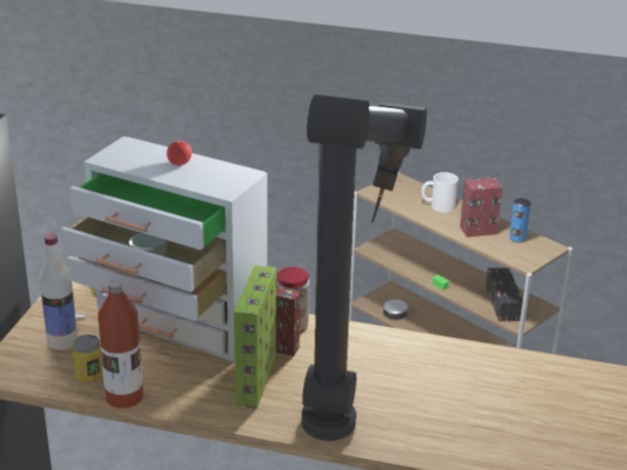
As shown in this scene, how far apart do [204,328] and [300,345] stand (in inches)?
9.86

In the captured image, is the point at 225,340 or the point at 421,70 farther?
the point at 421,70

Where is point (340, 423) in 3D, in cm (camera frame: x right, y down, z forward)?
(5.9, 41.6, 246.8)

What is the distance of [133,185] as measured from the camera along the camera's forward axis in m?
2.699

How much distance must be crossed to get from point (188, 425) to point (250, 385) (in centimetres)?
16.4

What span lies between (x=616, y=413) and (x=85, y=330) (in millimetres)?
1304

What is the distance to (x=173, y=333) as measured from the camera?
2722 millimetres

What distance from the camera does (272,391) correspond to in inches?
103.05

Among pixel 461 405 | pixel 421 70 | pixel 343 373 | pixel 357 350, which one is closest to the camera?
pixel 343 373

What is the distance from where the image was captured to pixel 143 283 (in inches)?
100.34

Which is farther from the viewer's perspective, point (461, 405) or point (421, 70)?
point (421, 70)

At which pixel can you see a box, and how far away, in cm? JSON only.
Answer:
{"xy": [255, 336], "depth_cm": 245.9}

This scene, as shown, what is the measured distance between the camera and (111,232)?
2.690 metres

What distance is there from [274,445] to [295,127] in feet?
11.439

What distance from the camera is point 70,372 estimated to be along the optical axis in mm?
2662

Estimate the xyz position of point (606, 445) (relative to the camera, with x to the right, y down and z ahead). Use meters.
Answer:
(0.650, 0.465, 2.478)

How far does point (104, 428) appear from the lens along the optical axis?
372.6cm

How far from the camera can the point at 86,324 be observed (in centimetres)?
283.4
